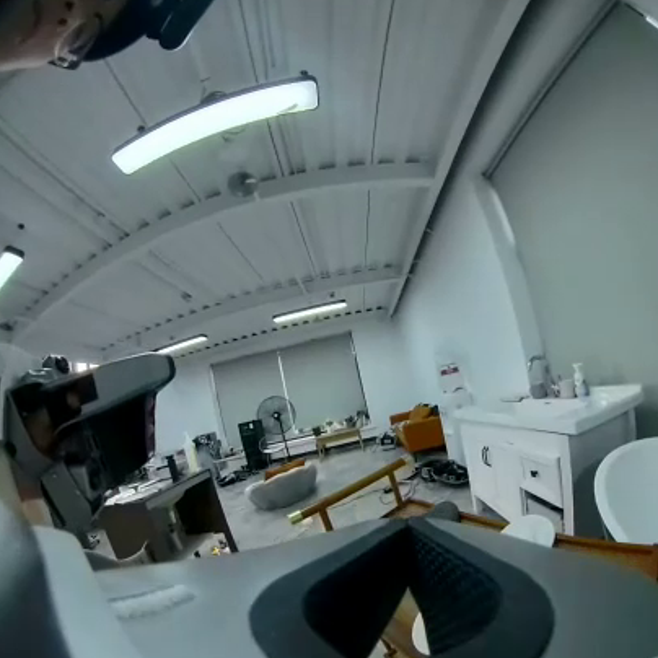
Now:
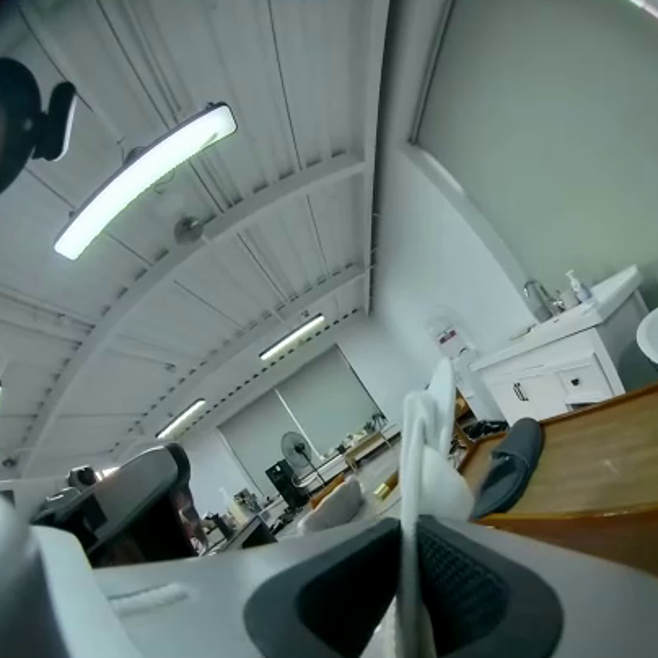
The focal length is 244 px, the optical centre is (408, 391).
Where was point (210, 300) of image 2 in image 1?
[245, 251]
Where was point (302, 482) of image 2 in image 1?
[267, 448]
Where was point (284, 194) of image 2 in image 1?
[347, 181]
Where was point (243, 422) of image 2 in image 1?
[236, 370]
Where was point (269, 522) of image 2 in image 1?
[223, 472]
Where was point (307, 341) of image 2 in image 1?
[323, 319]
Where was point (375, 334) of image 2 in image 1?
[389, 337]
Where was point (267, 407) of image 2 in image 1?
[264, 365]
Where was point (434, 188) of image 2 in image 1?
[487, 229]
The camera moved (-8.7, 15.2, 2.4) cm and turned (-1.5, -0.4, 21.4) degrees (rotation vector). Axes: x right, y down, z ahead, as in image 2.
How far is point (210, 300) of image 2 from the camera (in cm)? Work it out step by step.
In image 1: (245, 251)
Lens distortion: too large to triangulate
Estimated depth: about 227.2 cm
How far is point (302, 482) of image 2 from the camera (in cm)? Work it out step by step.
In image 1: (267, 448)
Lens distortion: too large to triangulate
Estimated depth: about 482.6 cm
